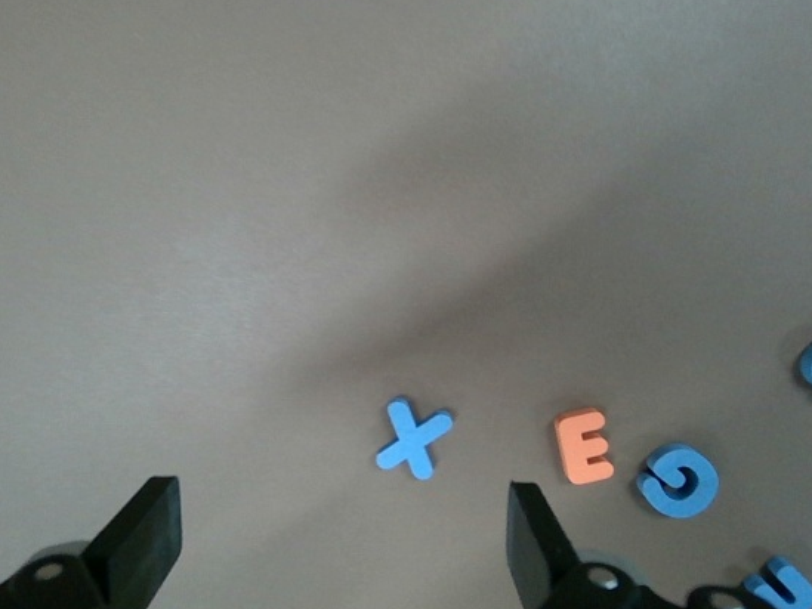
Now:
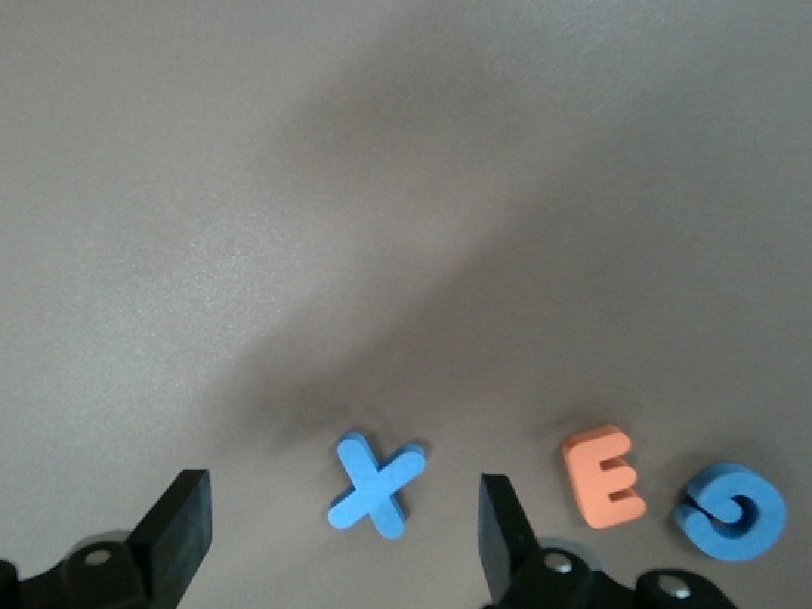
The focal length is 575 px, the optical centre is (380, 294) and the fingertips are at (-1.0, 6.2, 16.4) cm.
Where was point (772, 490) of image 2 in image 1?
[709, 465]
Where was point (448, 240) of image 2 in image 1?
[480, 261]
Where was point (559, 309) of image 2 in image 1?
[559, 318]
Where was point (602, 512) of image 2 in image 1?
[581, 472]
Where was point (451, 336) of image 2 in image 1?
[478, 331]
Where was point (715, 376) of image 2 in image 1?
[671, 375]
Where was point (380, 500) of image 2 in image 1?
[416, 449]
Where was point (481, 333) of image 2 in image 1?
[500, 331]
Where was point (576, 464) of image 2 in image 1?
[563, 434]
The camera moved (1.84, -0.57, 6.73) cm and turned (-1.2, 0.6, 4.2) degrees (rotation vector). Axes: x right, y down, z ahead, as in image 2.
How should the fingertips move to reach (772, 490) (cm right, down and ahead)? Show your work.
Same point in image 1: (709, 465)
Lens distortion: small
With the camera's turn undone = (709, 465) rotated by (1.2, -0.6, -4.2) degrees = (710, 427)
Shift in y = 427 - 490 = -63 px
Pixels from centre = 427 - 294 = 133 px
Depth = (focal length × move down - pixels from centre × move ahead) / shift = (575 × (-0.57) - 133 × 6.73) / (-63) = (-327.75 - 895.09) / (-63) = -1222.84 / (-63) = 19.4 cm
Right of the camera ≈ 13.4 cm
Down from the camera ≈ 6.7 cm
Offset = (right, down, depth) - fingertips = (13.4, 6.7, 19.4) - (-1.0, 6.2, 16.4) = (14.4, 0.5, 3.0) cm
Between the fingers? no
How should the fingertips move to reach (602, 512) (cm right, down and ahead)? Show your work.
Same point in image 1: (581, 472)
Lens distortion: small
With the camera's turn undone = (581, 472) rotated by (1.2, -0.6, -4.2) degrees = (585, 443)
Shift in y = 443 - 512 = -69 px
Pixels from centre = 443 - 294 = 149 px
Depth = (focal length × move down - pixels from centre × move ahead) / shift = (575 × (-0.57) - 149 × 6.73) / (-69) = (-327.75 - 1002.77) / (-69) = -1330.52 / (-69) = 19.3 cm
Right of the camera = (x - centre x) × depth / focal length = (602 - 380) × 19.3 / 575 = 7.5 cm
Down from the camera = (y - centre y) × depth / focal length = (512 - 294) × 19.3 / 575 = 7.3 cm
Offset = (right, down, depth) - fingertips = (7.5, 7.3, 19.3) - (-1.0, 6.2, 16.4) = (8.5, 1.1, 2.9) cm
Between the fingers? no
